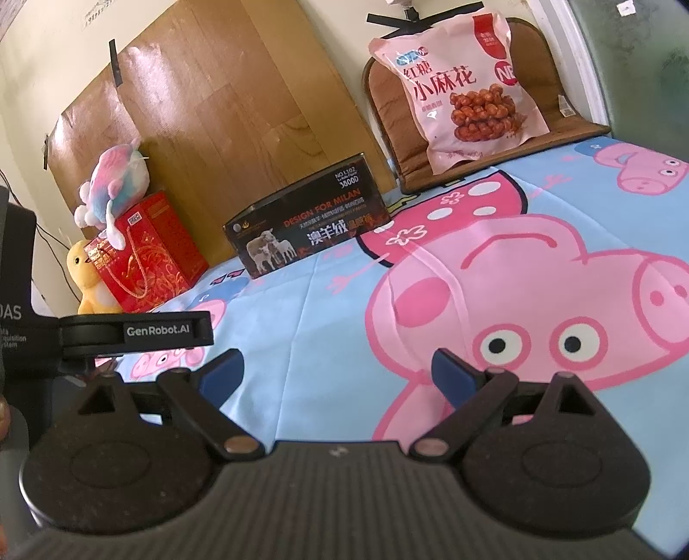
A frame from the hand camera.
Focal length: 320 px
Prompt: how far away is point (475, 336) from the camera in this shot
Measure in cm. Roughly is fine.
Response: Around 17 centimetres

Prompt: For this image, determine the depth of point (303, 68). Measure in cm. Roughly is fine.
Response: Around 46 centimetres

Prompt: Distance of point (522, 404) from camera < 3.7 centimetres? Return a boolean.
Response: False

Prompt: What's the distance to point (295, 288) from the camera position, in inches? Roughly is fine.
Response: Around 13 inches

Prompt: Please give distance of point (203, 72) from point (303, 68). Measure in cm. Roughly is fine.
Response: Around 20 centimetres

